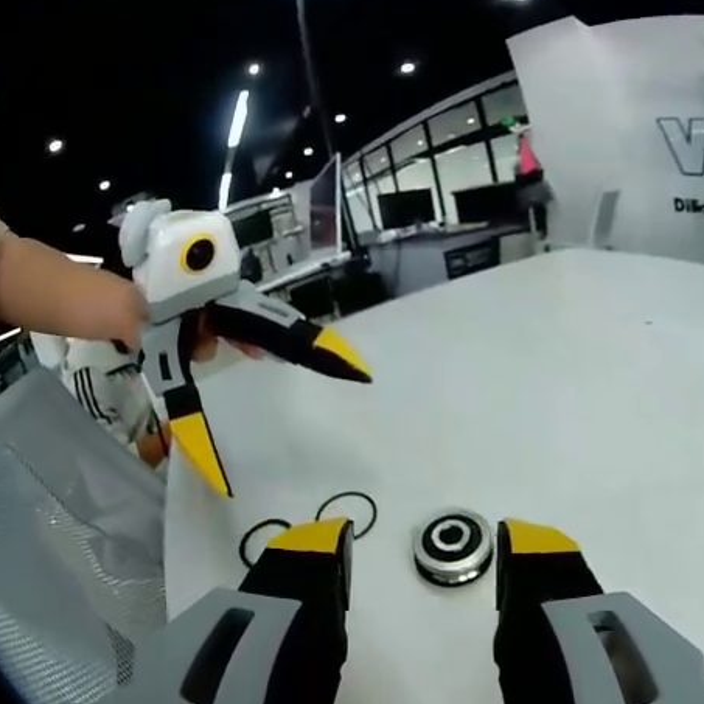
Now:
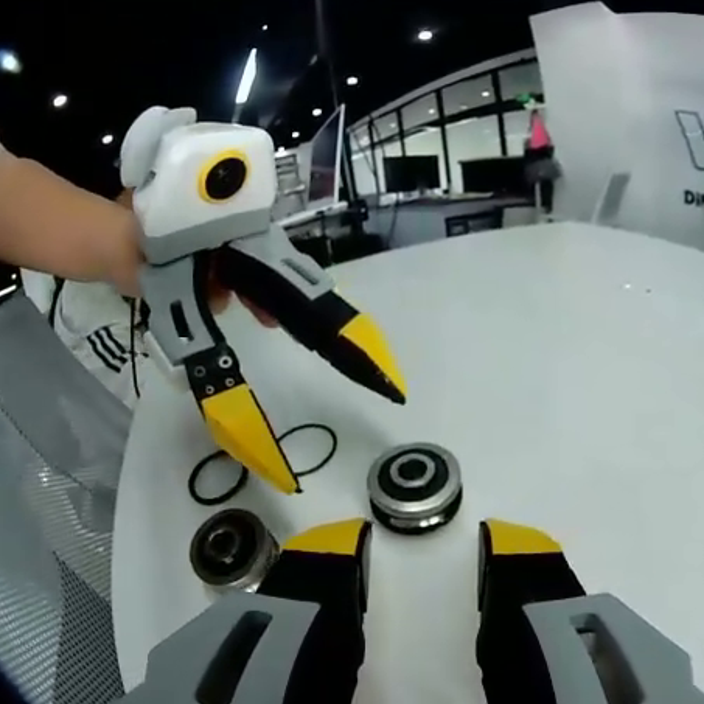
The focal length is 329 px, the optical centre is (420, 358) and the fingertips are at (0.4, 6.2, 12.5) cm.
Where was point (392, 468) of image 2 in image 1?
[433, 534]
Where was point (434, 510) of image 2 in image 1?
[471, 567]
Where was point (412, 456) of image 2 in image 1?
[450, 522]
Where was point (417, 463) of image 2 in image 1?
[454, 529]
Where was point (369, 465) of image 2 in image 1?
[408, 527]
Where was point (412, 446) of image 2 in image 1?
[448, 512]
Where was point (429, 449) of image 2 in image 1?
[463, 515]
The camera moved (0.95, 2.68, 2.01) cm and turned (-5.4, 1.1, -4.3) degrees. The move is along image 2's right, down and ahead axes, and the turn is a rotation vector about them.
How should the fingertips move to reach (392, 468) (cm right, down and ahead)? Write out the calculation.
Same point in image 1: (433, 534)
Lens distortion: too large to triangulate
Depth ≈ 14.1 cm
Right of the camera ≈ -1.2 cm
Down from the camera ≈ 4.9 cm
Offset = (right, down, depth) - fingertips = (-1.2, 4.9, 14.1) - (0.4, 6.2, 12.5) = (-1.6, -1.3, 1.6) cm
Is that point where the fingertips would close? no
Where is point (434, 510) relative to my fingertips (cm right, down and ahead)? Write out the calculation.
Same point in image 1: (471, 567)
Lens distortion: too large to triangulate
Depth ≈ 12.6 cm
Right of the camera ≈ 0.6 cm
Down from the camera ≈ 6.3 cm
Offset = (right, down, depth) - fingertips = (0.6, 6.3, 12.6) - (0.4, 6.2, 12.5) = (0.2, 0.1, 0.1) cm
Is that point where the fingertips would close? yes
